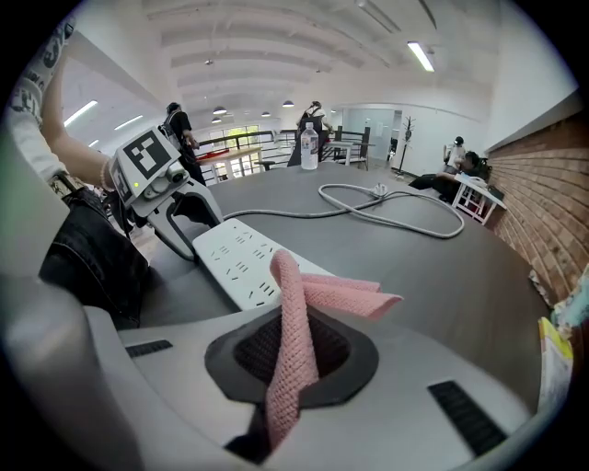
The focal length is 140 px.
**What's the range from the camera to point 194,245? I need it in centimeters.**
18.4 cm

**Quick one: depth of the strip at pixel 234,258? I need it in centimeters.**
16.4 cm

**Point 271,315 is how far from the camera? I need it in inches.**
3.1 in

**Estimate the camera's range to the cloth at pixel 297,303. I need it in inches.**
3.4 in

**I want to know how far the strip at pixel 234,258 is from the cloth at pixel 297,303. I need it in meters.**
0.112 m

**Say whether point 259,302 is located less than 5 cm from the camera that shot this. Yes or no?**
no

